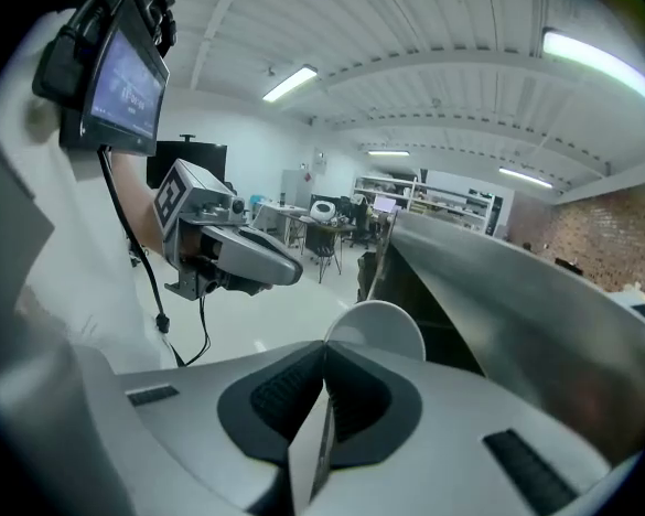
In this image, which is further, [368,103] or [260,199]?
[260,199]

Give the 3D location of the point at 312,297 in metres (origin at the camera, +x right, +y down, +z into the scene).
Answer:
(-0.111, 0.434, 1.820)

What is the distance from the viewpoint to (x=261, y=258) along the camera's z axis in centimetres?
16.0

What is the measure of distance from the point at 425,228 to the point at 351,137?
430.5cm

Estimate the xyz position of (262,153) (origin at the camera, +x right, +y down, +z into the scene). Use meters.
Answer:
(-1.149, -1.986, 2.794)

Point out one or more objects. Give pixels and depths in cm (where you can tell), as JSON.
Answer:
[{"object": "pinched wall", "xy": [309, 450]}, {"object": "cup", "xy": [375, 330], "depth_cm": 12.5}]

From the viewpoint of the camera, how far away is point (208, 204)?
188 mm

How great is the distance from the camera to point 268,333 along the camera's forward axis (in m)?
1.270

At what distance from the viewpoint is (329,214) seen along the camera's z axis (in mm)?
1930

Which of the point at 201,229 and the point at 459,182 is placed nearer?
the point at 201,229

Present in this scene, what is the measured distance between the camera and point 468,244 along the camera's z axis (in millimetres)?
121

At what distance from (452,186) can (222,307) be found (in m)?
4.490

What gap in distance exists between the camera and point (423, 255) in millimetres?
207

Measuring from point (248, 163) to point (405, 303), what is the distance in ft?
11.124

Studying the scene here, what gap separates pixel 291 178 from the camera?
122.23 inches

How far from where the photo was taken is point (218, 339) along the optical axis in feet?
3.616

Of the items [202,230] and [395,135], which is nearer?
[202,230]

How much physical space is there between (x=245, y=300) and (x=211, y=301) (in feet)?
1.113
